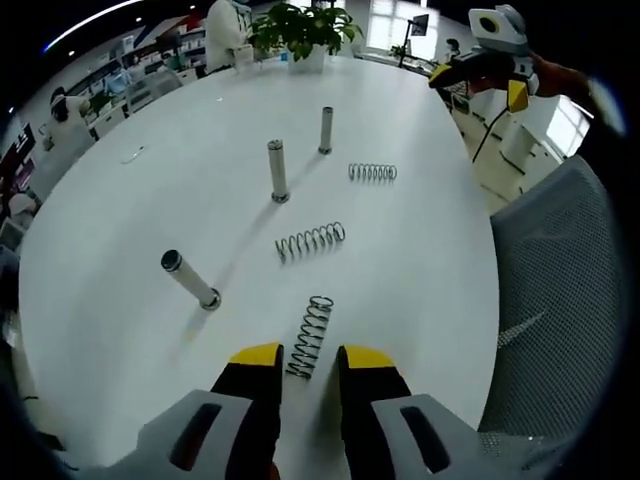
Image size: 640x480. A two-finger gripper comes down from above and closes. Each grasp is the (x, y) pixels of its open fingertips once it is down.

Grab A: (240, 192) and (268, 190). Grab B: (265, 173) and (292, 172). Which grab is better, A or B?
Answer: B

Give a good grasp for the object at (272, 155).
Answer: [[265, 172], [291, 176]]

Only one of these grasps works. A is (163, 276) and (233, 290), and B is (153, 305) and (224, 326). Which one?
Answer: A

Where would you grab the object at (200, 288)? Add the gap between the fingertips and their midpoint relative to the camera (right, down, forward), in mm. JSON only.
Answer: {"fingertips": [[176, 284], [214, 283]], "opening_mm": 28, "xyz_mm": [-73, 21, 113]}

